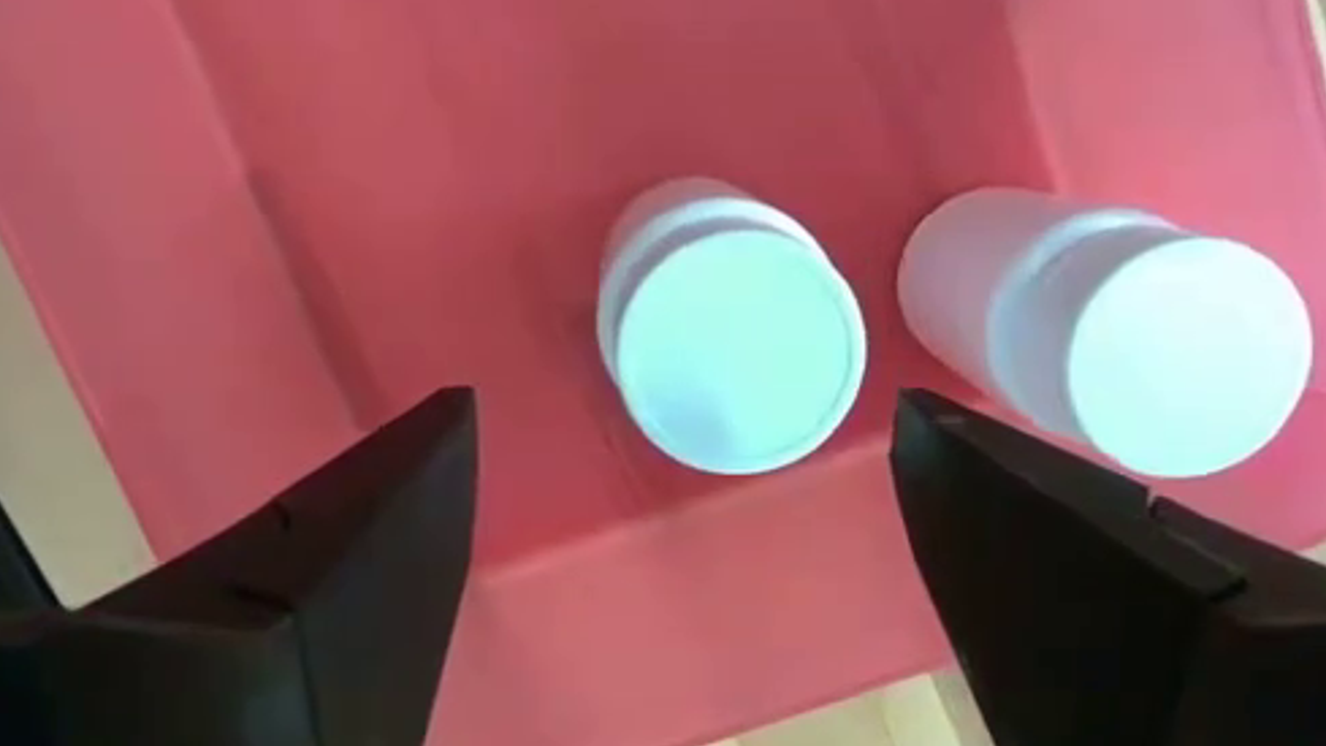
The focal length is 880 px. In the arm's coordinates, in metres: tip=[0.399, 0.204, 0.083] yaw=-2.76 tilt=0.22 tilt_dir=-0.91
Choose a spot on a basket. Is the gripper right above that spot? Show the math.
Basket: pixel (221, 80)
Going straight down, the gripper lands at: (695, 378)
Error right in the image ≈ -0.103 m
Error up in the image ≈ 0.048 m
Image right, in the arm's axes = (cos(yaw), sin(yaw)) = (cos(-2.76), sin(-2.76)) = (-0.928, -0.372)
Image up, in the arm's axes = (-sin(yaw), cos(yaw)) = (0.372, -0.928)
Move = error right × image right + error up × image up = -0.103 × (-0.928, -0.372) + 0.048 × (0.372, -0.928) = (0.113, -0.006) m
Goal = tip + move = (0.399, 0.204) + (0.113, -0.006) = (0.512, 0.198) m
Length of the move = √(0.113² + (-0.006)²) = 0.113 m
Lined up (within 0.02 m)? 0.113 ≥ 0.02, so no
